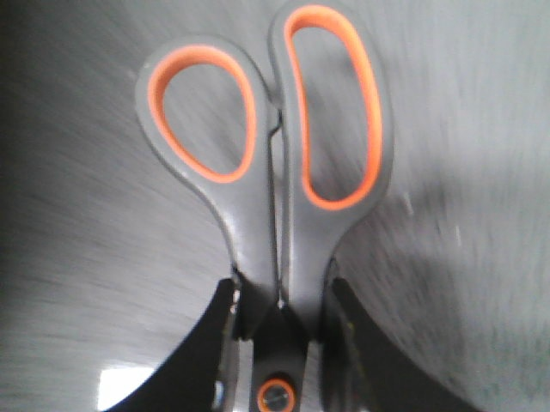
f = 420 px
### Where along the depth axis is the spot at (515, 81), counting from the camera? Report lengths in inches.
8.6 inches

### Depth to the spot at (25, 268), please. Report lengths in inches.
8.0 inches

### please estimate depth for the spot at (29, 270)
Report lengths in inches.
8.0 inches

